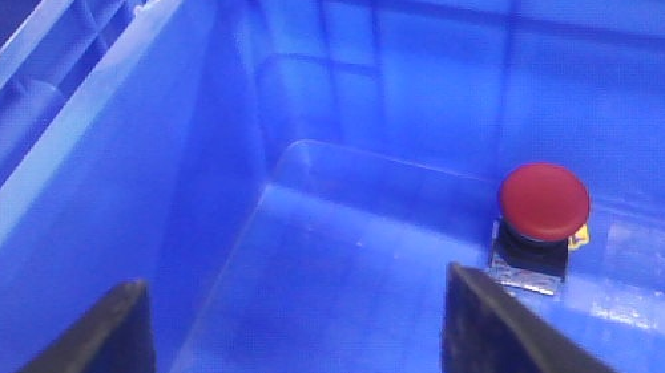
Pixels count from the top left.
The red button located at 544,201 is the target; the vertical direction the blue box located at 181,93 needs to travel in the image is down.
To place the red button located at 544,201 at the blue box located at 181,93, the robot would have to move it horizontally to the left in the image.
